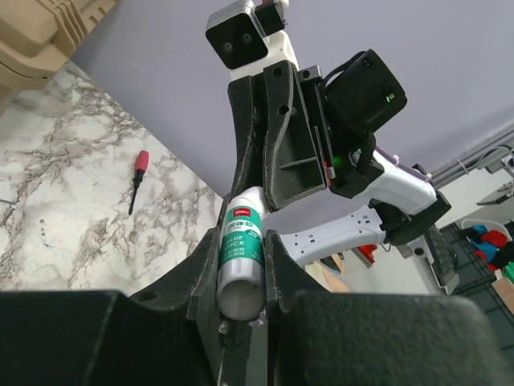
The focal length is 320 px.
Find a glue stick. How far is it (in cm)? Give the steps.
Pixel: (246, 248)
Edges: (220, 252), (263, 254)
Apparent span = √((263 − 220)² + (254 − 252)²) = 43 px
Real span ≈ 1.6 cm
Depth = focal length × real span / apparent span = 320 × 1.6 / 43 = 11.9 cm
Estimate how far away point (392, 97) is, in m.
0.29
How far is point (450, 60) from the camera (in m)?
0.65
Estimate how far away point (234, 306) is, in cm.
4.0
